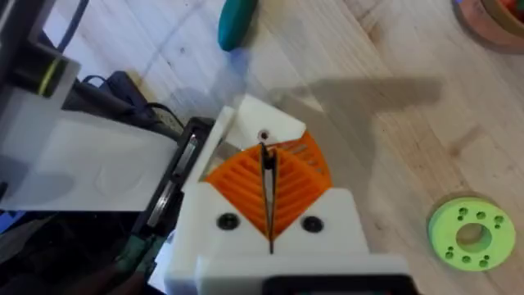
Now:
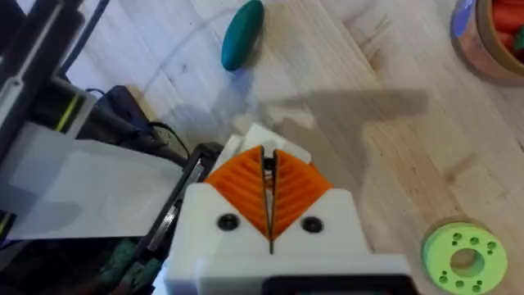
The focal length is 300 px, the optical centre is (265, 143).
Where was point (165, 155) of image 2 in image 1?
[159, 130]
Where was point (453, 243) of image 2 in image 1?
[459, 218]
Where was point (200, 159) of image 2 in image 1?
[194, 132]
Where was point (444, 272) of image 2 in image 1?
[450, 248]
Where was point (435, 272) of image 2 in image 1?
[441, 248]
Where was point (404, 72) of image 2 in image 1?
[404, 44]
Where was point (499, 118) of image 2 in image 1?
[505, 88]
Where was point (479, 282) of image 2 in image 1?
[486, 257]
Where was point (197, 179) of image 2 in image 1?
[190, 151]
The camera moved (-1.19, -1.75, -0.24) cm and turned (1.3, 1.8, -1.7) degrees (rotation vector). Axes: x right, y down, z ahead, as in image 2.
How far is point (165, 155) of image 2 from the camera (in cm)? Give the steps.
Same point in image 1: (159, 130)
Lens distortion: small
Corrected for the turn = (159, 130) rotated by (-1.3, -1.8, 1.7) degrees = (149, 133)
Parallax in y = 133 - 155 = -22 px
Pixels from centre = 133 - 143 = -10 px
Depth = (focal length * move down - pixels from centre * move ahead) / parallax = (300 * (-1.75) - (-10) * (-0.24)) / (-22) = (-525 - 2.4) / (-22) = -527.4 / (-22) = 24.0 cm
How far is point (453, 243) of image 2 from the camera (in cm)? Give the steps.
Same point in image 1: (459, 218)
Lens distortion: small
Corrected for the turn = (459, 218) rotated by (-1.3, -1.8, 1.7) degrees = (445, 229)
Parallax in y = 229 - 243 = -14 px
Pixels from centre = 229 - 143 = 86 px
Depth = (focal length * move down - pixels from centre * move ahead) / parallax = (300 * (-1.75) - 86 * (-0.24)) / (-14) = (-525 - (-20.64)) / (-14) = -504.36 / (-14) = 36.0 cm
